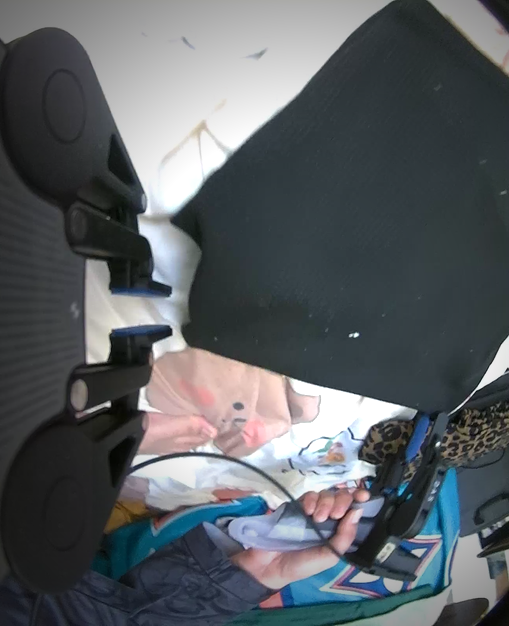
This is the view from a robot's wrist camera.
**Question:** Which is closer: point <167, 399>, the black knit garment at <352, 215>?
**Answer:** black knit garment at <352, 215>

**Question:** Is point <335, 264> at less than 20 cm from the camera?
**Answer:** yes

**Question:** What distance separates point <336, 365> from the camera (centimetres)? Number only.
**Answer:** 21.0

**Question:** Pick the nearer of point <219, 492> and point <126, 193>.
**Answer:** point <126, 193>

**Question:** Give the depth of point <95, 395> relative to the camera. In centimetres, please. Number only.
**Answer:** 6.3

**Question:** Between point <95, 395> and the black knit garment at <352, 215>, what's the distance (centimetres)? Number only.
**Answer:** 13.9

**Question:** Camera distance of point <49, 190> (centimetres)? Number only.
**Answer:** 4.7

